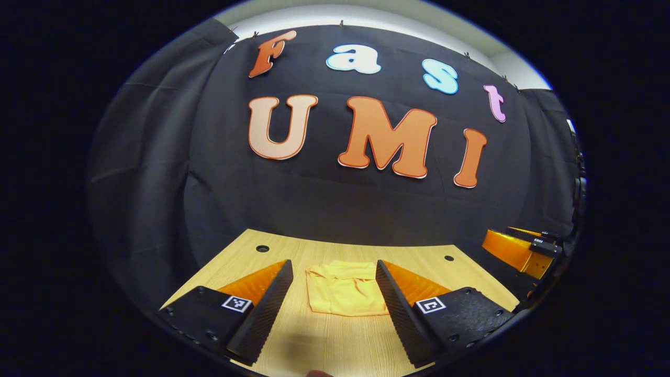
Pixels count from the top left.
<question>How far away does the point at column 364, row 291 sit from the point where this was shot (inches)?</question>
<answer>approximately 16.3 inches</answer>
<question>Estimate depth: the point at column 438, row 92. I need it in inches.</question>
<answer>approximately 18.3 inches</answer>
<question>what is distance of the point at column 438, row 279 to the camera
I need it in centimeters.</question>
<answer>approximately 44.8 centimeters</answer>
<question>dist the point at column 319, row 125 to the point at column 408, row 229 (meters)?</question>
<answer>approximately 0.626 meters</answer>
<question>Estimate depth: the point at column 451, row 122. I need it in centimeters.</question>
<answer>approximately 49.7 centimeters</answer>
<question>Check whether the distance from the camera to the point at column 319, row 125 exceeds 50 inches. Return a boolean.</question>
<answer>false</answer>
